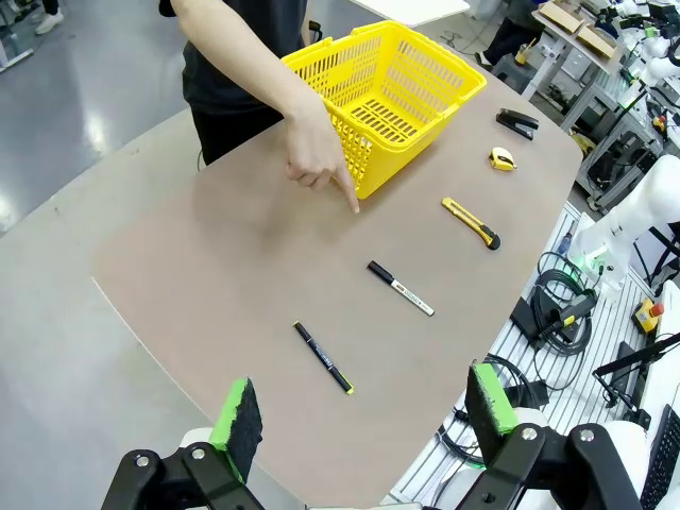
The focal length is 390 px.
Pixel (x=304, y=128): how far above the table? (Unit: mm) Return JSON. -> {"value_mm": 211}
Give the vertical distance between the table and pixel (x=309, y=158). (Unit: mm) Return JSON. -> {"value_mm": 187}
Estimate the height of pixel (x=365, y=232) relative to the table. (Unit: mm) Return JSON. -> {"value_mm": 0}
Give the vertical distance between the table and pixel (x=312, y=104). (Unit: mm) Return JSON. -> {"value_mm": 231}
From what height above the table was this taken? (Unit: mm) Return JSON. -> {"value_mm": 554}
